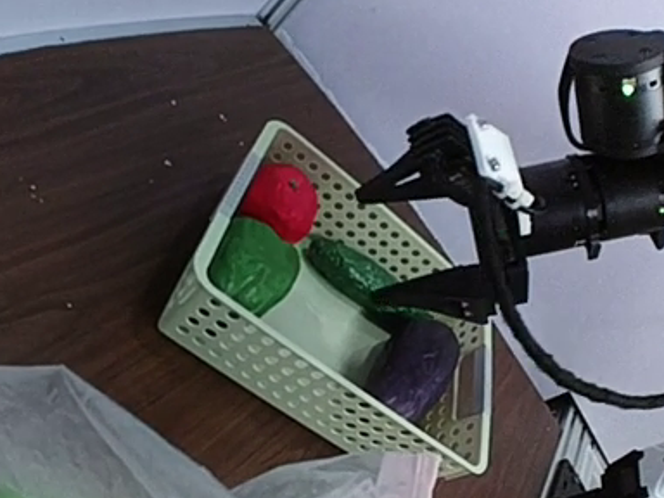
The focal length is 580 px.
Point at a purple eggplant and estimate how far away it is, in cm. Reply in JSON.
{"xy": [415, 367], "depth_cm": 48.1}
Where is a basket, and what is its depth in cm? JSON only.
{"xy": [300, 357], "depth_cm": 39.1}
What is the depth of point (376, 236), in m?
0.552
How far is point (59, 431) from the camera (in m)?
0.275
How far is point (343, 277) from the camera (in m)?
0.542
